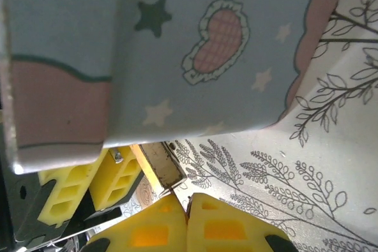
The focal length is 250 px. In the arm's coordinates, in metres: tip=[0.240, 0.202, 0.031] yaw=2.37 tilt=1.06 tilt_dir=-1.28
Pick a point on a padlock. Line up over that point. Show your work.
Padlock: pixel (159, 166)
Spot straight below the gripper: (229, 197)
Error right in the picture ≈ -0.010 m
Error up in the picture ≈ 0.015 m
Picture right, in the arm's axes = (cos(yaw), sin(yaw)) = (cos(2.37), sin(2.37)) = (-0.717, 0.697)
Picture up, in the arm's axes = (-sin(yaw), cos(yaw)) = (-0.697, -0.717)
Move = error right × picture right + error up × picture up = -0.010 × (-0.717, 0.697) + 0.015 × (-0.697, -0.717) = (-0.003, -0.018) m
Target = tip + move = (0.240, 0.202) + (-0.003, -0.018) = (0.237, 0.184) m
Length of the move = √((-0.003)² + (-0.018)²) = 0.018 m
Lined up before the move (within 0.02 m)? 0.018 < 0.02, so yes
